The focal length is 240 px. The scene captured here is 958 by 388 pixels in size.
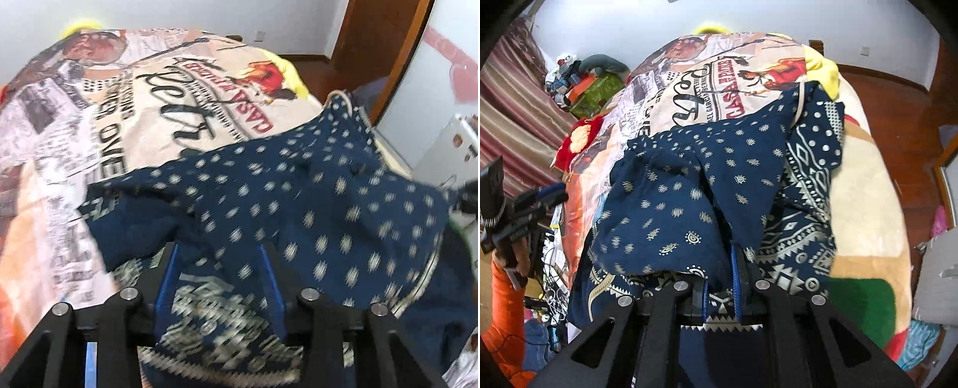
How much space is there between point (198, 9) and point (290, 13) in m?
0.799

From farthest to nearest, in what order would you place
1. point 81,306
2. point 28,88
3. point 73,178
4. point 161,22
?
point 161,22
point 28,88
point 73,178
point 81,306

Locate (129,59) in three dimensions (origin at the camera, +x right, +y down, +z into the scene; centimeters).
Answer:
(-29.1, -36.8, 51.7)

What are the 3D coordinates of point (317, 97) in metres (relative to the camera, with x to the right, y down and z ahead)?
(0.588, -0.697, 1.580)

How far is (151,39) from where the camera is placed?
56.0 centimetres

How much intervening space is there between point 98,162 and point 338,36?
2.336 metres

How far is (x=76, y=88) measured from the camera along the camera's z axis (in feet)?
1.379

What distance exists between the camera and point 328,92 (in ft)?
5.474

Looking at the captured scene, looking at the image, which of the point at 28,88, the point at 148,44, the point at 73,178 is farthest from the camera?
the point at 148,44

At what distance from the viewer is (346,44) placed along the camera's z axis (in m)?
1.709

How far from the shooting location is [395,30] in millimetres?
1229

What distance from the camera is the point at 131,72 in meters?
0.451

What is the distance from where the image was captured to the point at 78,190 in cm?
31.2

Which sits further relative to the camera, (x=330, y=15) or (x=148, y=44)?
(x=330, y=15)

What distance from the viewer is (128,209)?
26.4cm

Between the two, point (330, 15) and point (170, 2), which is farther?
point (330, 15)

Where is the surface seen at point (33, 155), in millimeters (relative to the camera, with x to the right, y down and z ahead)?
(-352, -65, 290)

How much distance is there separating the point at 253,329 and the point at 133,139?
1.013 ft

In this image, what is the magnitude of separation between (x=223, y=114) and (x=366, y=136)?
0.253 m

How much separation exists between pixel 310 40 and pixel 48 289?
2415 mm

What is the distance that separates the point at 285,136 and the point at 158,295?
30.0cm

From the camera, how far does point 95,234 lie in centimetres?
25.0

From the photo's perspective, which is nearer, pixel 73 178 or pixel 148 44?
pixel 73 178
